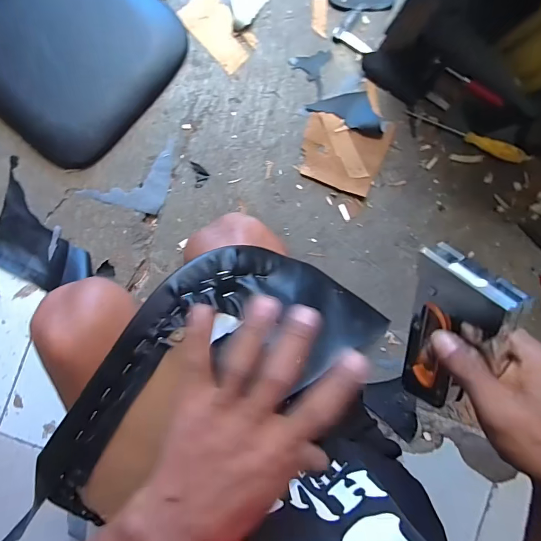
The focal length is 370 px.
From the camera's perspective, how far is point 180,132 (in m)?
0.677

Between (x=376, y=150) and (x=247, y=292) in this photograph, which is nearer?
(x=247, y=292)

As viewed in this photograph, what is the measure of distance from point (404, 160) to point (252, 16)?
1.296 feet

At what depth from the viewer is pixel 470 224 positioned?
77.6cm

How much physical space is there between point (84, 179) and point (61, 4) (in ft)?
1.034

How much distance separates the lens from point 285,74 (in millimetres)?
701

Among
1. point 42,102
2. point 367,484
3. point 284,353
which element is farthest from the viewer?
point 42,102

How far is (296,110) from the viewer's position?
706 millimetres

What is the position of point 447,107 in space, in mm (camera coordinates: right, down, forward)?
(323, -312, 738)

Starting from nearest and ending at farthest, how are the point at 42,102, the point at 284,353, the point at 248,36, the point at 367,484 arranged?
the point at 284,353 → the point at 367,484 → the point at 42,102 → the point at 248,36

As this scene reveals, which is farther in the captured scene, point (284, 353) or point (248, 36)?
point (248, 36)

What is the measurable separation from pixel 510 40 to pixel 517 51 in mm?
25

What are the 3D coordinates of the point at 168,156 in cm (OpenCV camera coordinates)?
(-19.9, -21.8, 67.5)

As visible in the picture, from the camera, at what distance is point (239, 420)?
253 mm

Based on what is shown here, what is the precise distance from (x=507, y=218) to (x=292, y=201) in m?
0.407

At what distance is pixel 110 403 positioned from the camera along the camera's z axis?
340 mm

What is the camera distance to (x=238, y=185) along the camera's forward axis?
70.1 cm

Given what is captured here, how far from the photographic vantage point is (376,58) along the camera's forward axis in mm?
712

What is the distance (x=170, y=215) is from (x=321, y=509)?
0.521 m

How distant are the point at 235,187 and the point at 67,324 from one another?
0.442 meters

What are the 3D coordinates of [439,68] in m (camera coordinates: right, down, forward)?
(0.307, -0.383, 0.728)

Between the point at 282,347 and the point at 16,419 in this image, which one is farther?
the point at 16,419

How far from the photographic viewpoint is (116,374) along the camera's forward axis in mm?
333
